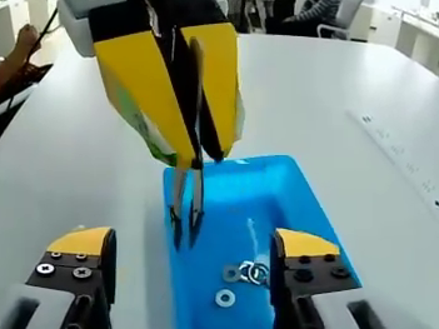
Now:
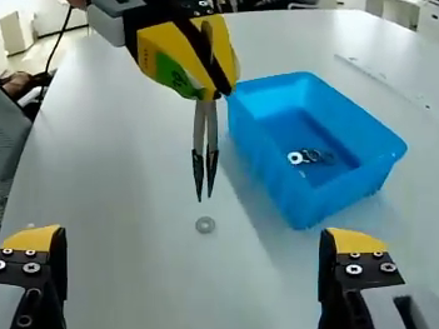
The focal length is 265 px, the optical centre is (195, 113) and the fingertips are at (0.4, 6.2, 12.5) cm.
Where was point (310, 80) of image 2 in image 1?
[289, 167]
